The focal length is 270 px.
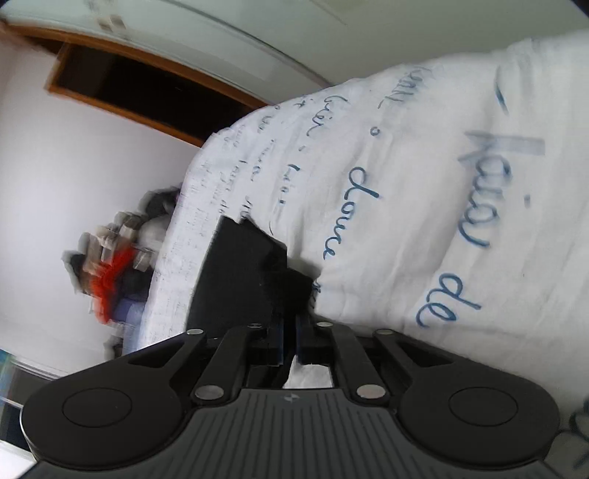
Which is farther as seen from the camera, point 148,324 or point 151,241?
point 151,241

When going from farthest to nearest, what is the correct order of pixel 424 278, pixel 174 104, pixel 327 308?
pixel 174 104
pixel 327 308
pixel 424 278

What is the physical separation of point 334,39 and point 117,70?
3.26 m

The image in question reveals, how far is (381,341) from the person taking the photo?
8.1 cm

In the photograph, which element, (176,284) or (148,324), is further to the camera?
(148,324)

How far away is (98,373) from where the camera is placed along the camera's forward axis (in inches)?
2.10

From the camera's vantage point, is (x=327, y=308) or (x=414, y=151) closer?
(x=414, y=151)

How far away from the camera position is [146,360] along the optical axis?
6.7 cm

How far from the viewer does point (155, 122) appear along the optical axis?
210.4 cm

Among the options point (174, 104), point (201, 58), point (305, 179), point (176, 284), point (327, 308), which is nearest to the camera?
point (327, 308)

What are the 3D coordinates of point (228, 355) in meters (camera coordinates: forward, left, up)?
(0.072, 0.019, -0.030)

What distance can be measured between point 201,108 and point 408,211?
386.3 centimetres

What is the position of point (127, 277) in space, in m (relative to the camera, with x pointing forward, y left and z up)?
(1.842, 1.296, -0.218)

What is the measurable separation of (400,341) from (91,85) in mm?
3237

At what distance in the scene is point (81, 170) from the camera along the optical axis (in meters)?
1.91

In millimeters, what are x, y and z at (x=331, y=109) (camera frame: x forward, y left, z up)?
(163, -24, 92)

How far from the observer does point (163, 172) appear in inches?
90.52

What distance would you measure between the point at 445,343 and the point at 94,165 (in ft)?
9.16

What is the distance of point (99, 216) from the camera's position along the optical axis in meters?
2.15

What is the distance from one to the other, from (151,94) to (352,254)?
3728mm

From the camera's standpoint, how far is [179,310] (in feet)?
1.15

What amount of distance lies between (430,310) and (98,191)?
2.79 meters

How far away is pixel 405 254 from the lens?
0.303 ft
